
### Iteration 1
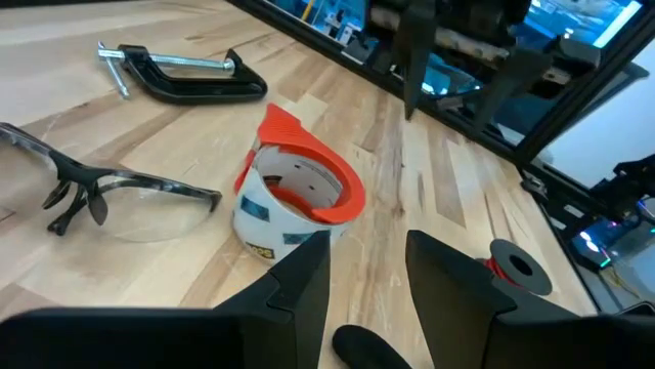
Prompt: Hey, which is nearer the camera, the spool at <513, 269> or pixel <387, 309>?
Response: Closer: pixel <387, 309>

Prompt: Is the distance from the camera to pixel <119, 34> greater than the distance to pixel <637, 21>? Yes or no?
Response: no

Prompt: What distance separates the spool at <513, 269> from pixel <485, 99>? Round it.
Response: Close to 17 cm.

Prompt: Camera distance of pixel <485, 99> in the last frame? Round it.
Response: 26 cm.

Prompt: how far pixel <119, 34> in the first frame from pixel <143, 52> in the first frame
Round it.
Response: I'd say 9 cm.


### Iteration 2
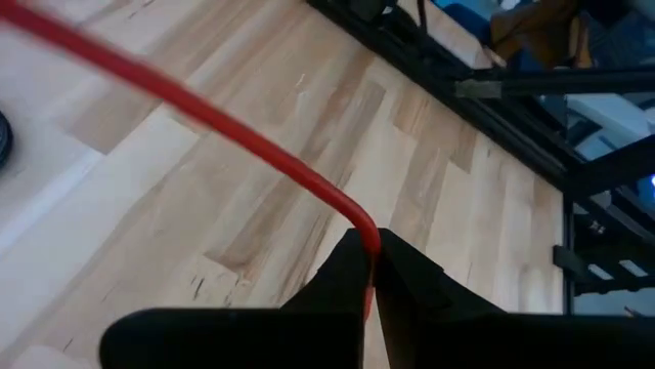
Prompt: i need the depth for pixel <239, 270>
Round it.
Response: That's 24 cm.

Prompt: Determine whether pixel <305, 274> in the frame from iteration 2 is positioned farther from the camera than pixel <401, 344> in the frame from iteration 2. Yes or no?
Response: yes

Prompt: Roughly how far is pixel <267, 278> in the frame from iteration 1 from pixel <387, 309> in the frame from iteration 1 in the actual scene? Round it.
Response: Around 21 cm, point to point.

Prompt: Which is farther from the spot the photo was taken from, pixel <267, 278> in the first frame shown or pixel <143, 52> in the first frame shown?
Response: Pixel <143, 52> in the first frame shown, by depth.

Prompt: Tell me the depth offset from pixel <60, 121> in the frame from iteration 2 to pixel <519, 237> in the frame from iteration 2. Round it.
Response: Just about 15 cm.

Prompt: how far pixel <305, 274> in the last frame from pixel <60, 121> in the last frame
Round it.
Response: That's roughly 20 cm.

